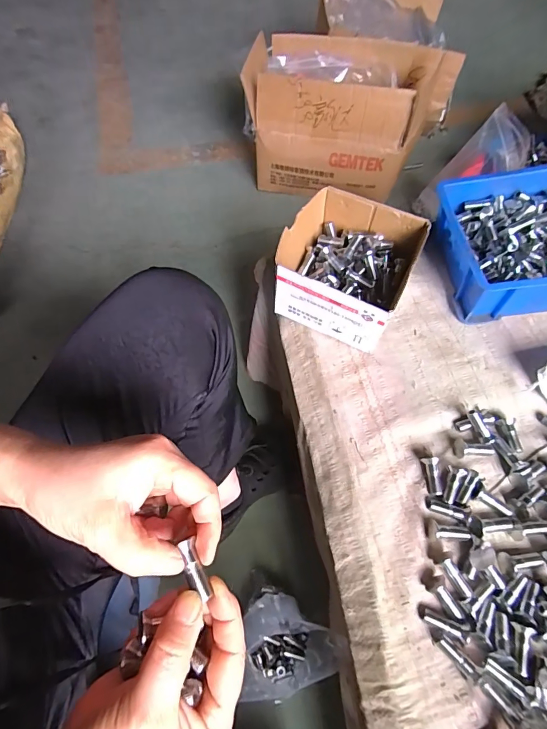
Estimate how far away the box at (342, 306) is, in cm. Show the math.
Endpoints: (369, 199), (313, 330)
Physical size ≈ 16.9 cm
Size in the image = sqrt((369 - 313)^2 + (330 - 199)^2) = 142 px
Focal length ≈ 390 px
Distance = focal length * physical size / size in the image = 390 * 16.9 / 142 = 46.4 cm
